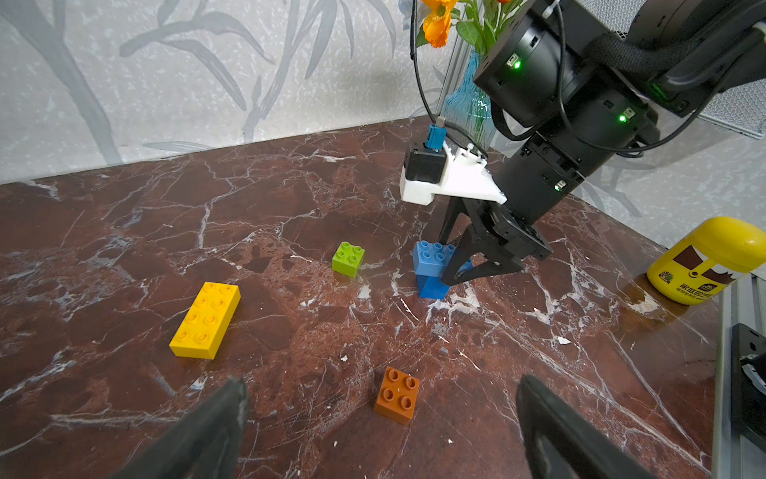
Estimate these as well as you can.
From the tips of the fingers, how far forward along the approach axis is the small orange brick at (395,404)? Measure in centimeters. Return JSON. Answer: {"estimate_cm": 8.0}
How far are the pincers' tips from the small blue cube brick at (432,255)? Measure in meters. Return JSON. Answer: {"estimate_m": 0.220}
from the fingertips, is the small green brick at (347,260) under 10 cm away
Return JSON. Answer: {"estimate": false}
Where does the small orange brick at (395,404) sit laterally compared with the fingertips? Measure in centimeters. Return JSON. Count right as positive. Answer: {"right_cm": 1.1}
